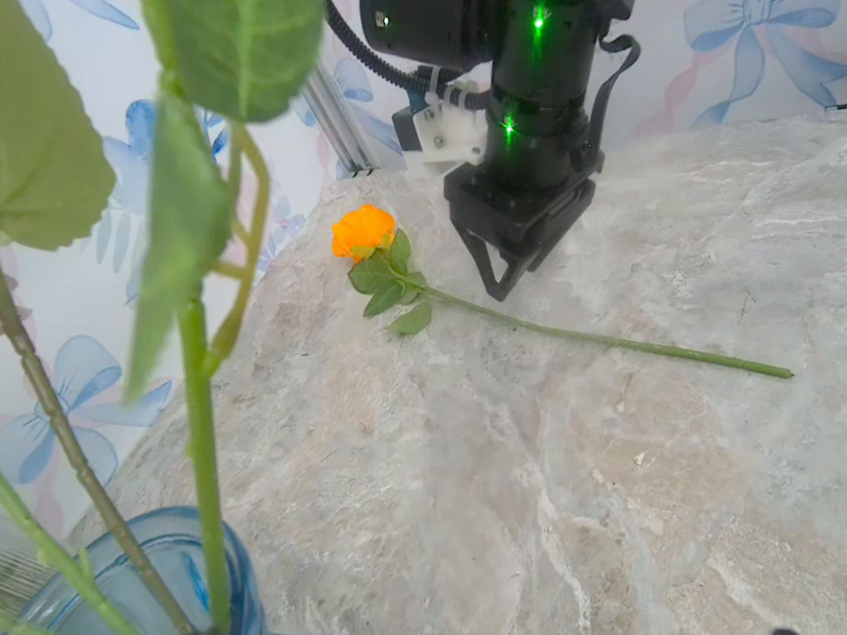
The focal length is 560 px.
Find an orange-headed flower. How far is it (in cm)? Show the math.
Location: (367, 228)
Endpoints: (333, 248), (393, 217)
Size in pixels = √((393 - 333)² + (248 - 217)²) = 68 px
Real size ≈ 7.7 cm
Distance from the camera = focal length × real size / size in pixels = 560 × 7.7 / 68 = 63.4 cm
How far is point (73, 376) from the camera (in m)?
0.566
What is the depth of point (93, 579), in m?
0.177
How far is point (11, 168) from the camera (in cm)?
16.6
